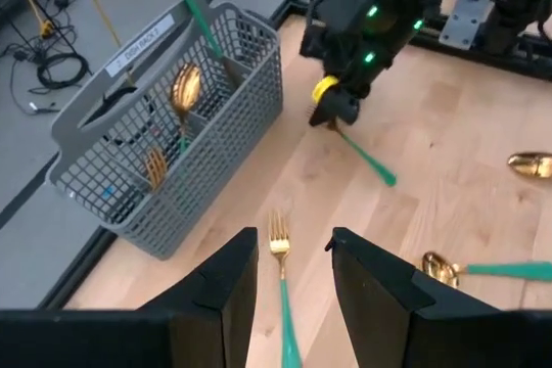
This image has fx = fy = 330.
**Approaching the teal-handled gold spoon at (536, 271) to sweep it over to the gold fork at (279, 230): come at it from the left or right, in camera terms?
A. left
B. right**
B

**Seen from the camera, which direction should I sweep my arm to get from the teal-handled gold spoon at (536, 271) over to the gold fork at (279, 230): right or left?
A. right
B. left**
B

